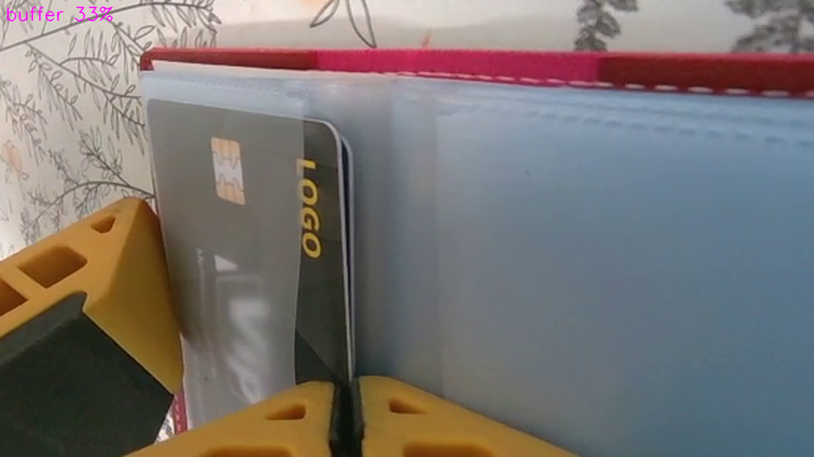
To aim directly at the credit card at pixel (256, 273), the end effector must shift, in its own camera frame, up.
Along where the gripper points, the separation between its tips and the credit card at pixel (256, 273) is 21mm.
